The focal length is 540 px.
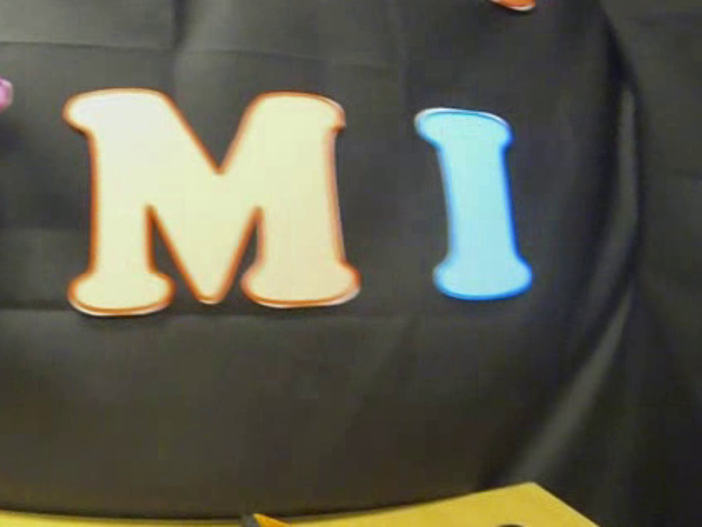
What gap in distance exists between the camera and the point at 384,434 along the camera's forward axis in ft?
2.25

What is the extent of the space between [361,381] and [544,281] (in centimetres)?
33.4

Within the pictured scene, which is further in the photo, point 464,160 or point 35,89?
point 464,160

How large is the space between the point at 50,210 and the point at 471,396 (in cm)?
62.3

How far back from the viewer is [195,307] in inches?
23.48

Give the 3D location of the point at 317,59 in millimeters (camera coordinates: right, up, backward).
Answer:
(-21, 306, -677)

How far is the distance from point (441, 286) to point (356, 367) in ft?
0.55

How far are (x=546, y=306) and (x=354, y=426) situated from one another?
0.35m

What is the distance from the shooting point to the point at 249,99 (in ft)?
2.08

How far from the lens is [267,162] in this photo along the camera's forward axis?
63.6 centimetres

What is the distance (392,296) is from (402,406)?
163mm

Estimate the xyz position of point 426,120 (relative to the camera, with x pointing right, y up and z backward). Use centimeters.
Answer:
(11.8, 21.5, -71.8)

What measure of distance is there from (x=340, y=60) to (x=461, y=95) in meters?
0.18

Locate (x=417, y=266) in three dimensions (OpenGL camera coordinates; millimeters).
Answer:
(89, -3, -697)

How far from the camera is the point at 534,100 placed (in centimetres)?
78.9

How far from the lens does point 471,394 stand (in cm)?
73.7

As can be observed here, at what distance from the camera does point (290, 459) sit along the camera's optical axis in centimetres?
65.0

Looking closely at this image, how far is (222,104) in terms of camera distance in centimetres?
62.2

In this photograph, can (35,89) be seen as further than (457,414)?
No

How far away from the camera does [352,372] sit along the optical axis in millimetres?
667
